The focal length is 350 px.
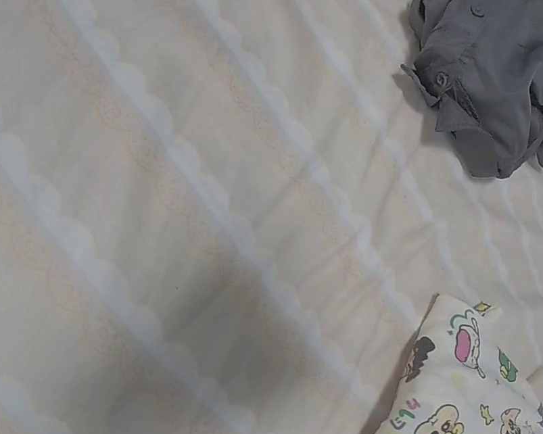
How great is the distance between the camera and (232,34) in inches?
9.64

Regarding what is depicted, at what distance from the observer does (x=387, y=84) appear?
0.30 m

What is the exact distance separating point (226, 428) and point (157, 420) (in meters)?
0.04

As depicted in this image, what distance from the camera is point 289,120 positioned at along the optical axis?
0.25 m

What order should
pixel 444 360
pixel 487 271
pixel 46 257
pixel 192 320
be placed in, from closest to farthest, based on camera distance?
pixel 46 257
pixel 192 320
pixel 444 360
pixel 487 271

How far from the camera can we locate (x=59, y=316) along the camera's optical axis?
16.8 cm

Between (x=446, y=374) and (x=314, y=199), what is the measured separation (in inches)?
6.47

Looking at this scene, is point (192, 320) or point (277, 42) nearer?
point (192, 320)

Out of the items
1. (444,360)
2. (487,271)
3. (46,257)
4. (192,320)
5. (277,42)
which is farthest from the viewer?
(487,271)

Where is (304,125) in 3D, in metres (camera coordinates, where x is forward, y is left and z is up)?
(0.256, -0.022, 0.066)

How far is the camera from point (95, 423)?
0.532 feet

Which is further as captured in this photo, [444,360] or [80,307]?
[444,360]

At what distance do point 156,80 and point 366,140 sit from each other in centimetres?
15.9

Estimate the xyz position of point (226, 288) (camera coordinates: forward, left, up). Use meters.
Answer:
(0.209, 0.027, -0.041)

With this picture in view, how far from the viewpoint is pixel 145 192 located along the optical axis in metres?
0.20

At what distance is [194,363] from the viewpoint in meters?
0.19

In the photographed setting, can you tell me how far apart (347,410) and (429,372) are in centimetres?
6.8

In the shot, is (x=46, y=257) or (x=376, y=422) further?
(x=376, y=422)

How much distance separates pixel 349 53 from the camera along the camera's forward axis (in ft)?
0.95

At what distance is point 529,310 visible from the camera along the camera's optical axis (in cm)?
35.8

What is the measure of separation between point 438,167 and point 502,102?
0.09m

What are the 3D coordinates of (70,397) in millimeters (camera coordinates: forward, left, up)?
(161, 109, -85)
